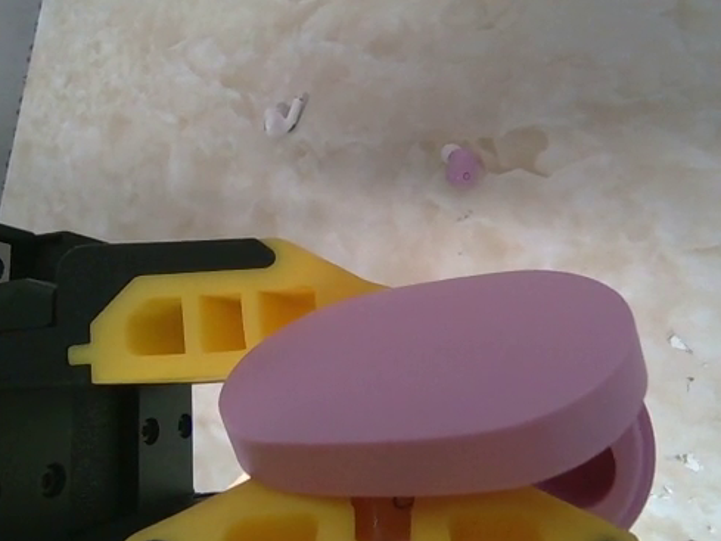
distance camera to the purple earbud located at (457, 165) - 0.323 m
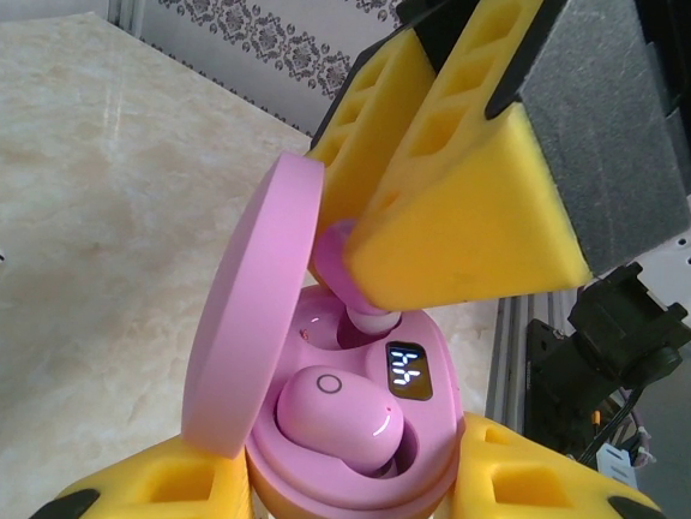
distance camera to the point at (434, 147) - 0.088 m
